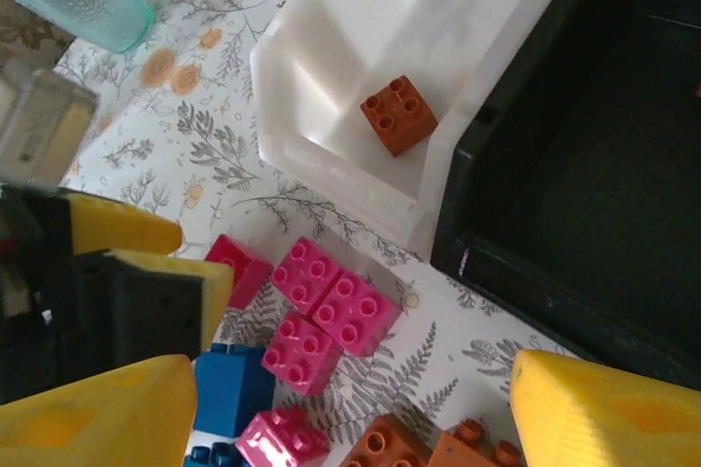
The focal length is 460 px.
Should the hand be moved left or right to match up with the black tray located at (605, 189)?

right

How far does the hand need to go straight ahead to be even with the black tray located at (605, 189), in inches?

5.0

